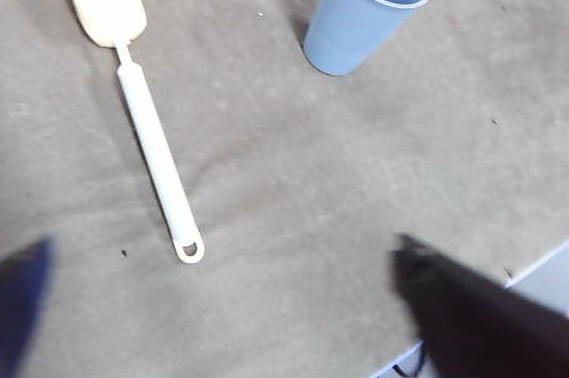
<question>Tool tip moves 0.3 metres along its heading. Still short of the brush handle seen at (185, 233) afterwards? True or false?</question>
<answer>False.</answer>
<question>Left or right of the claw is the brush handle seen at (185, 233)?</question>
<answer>Left.</answer>
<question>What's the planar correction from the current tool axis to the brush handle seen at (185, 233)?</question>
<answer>Left by 0.028 metres, down by 0.122 metres.</answer>
